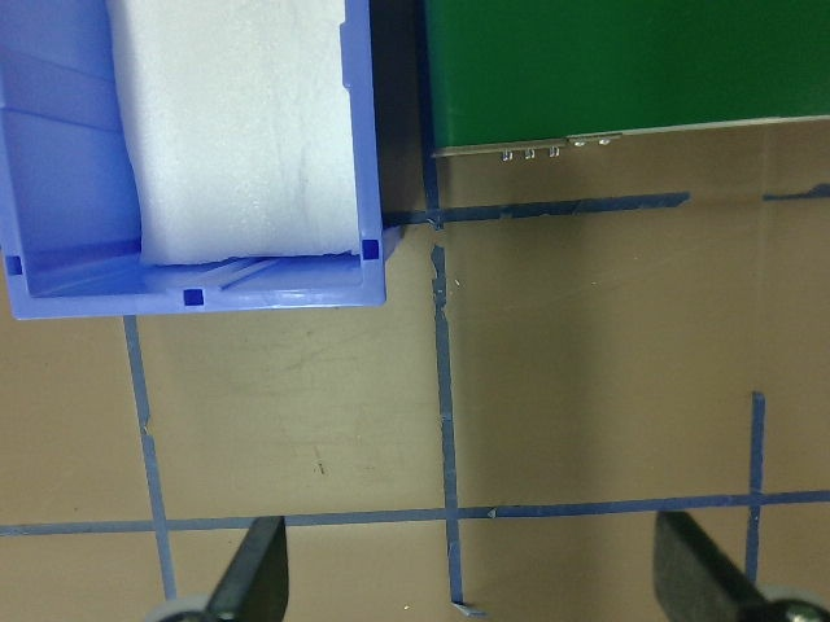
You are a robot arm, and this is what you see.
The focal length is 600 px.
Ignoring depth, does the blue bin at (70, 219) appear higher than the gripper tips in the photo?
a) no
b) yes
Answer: b
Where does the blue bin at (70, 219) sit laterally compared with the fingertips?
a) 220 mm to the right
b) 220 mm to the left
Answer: b
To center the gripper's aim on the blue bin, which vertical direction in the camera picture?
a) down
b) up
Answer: b
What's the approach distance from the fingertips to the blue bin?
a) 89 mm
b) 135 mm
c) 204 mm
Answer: c
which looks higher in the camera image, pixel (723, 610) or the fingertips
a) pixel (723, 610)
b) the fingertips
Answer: b
